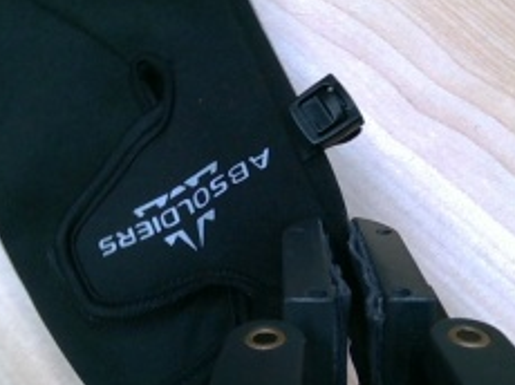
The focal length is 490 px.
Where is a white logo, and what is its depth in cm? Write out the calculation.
Location: (182, 209)
Edges: (176, 186), (205, 236)
Span in the image = √((205 - 176)² + (236 - 186)²) = 58 px
Actual span ≈ 1.7 cm
Distance from the camera = focal length × actual span / span in the image = 490 × 1.7 / 58 = 14.4 cm
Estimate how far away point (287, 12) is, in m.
0.201
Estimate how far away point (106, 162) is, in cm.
15.4
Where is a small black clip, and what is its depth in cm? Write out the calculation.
Location: (325, 117)
Edges: (309, 91), (344, 140)
Span in the image = √((344 - 309)² + (140 - 91)²) = 60 px
Actual span ≈ 1.5 cm
Distance from the camera = focal length × actual span / span in the image = 490 × 1.5 / 60 = 12.2 cm
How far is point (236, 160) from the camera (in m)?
0.137
